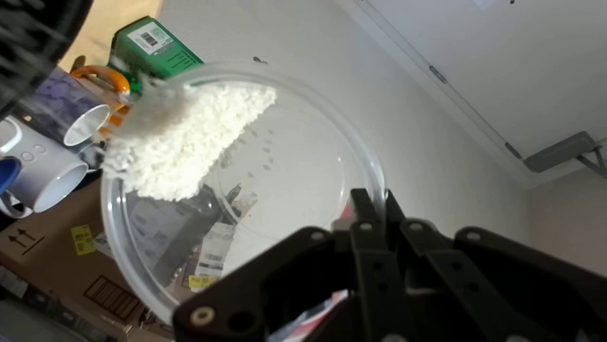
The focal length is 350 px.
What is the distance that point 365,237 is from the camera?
12.0 centimetres

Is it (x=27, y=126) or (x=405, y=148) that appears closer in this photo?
(x=27, y=126)

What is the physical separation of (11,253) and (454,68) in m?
2.224

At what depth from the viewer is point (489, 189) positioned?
7.298 feet

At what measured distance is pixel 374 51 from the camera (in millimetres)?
2173

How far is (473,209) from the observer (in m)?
2.047

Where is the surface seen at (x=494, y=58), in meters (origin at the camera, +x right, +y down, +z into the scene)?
(1.068, -0.642, 1.978)

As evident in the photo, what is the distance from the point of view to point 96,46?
557 millimetres

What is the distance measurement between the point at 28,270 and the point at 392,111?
1.825 metres

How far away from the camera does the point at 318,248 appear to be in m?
0.113

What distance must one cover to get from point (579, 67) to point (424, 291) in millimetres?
2287

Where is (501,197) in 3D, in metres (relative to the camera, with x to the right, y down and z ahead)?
(1.266, 0.171, 2.259)

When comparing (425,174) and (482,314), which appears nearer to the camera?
(482,314)

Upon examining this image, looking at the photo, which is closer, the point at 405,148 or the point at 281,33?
the point at 281,33

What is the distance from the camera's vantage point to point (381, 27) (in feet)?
7.020

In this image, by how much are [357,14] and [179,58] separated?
5.948 ft

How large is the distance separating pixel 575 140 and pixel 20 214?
8.440ft

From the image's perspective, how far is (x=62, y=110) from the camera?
1.513ft

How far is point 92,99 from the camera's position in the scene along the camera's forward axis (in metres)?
0.491

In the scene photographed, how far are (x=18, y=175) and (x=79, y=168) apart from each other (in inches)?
2.91

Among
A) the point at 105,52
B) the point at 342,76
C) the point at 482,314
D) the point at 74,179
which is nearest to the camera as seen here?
the point at 482,314

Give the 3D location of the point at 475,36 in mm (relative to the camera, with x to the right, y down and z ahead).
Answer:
(940, -747, 1937)

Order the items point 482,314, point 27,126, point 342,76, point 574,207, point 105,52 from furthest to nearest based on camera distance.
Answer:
point 574,207 → point 342,76 → point 105,52 → point 27,126 → point 482,314
